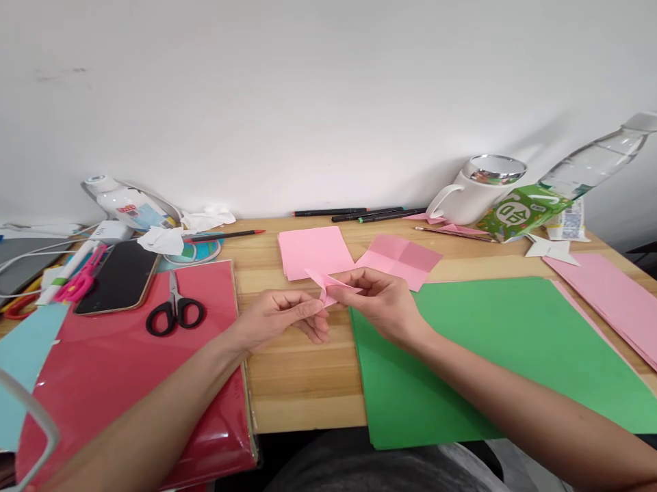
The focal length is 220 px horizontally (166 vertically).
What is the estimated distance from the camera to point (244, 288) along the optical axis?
32.2 centimetres

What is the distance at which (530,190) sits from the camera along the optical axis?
1.096ft

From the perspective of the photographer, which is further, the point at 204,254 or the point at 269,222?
the point at 269,222

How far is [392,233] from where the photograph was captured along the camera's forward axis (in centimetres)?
40.4

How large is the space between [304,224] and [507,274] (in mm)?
348

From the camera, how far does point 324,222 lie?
0.42 meters

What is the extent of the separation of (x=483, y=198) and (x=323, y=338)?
0.37m

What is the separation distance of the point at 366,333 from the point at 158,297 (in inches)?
11.48

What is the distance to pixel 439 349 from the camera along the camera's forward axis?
0.645ft

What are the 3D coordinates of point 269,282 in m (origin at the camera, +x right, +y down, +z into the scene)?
(-0.092, 0.075, 0.332)

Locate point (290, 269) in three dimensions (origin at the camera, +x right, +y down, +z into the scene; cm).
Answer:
(-5.8, 4.8, 33.1)

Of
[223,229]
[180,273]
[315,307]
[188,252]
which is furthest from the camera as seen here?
[223,229]

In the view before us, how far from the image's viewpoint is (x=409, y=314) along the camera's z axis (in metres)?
0.20

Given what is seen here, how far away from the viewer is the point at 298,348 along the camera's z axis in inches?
10.45

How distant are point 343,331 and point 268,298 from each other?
12.0 cm

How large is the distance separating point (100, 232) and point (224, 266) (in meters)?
0.24

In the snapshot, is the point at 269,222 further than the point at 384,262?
Yes

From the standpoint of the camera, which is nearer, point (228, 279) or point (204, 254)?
point (228, 279)

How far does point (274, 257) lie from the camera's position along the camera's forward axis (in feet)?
1.20

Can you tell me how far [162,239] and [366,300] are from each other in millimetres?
348

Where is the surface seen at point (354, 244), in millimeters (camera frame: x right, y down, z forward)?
(45, -3, 384)

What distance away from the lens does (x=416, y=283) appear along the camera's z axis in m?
0.32

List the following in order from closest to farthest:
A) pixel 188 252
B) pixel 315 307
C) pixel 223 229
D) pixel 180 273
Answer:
pixel 315 307 → pixel 180 273 → pixel 188 252 → pixel 223 229
